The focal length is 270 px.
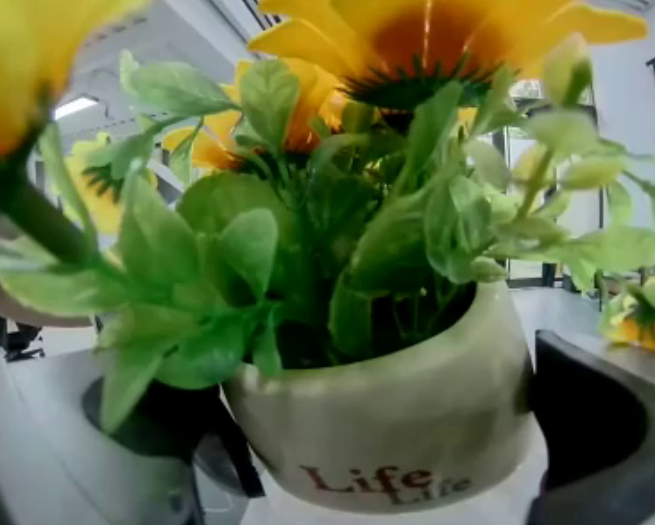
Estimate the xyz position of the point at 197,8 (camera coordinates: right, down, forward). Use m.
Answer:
(-0.940, -1.561, 1.222)

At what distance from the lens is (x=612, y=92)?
185.8 centimetres

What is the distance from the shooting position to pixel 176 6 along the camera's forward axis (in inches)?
42.87

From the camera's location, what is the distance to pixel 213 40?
4.829 feet

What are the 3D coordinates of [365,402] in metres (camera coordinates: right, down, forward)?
(0.010, 0.042, 0.079)

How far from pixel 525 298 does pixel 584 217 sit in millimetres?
1446

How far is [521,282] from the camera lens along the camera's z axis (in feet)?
9.900

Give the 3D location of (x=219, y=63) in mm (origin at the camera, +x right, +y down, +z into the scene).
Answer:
(-941, -1522, 1762)

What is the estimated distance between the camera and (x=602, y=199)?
2422mm

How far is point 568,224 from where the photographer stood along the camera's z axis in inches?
106.74

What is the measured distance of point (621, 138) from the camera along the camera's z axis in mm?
1986

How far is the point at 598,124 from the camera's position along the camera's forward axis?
6.938ft

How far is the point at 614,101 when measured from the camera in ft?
6.188
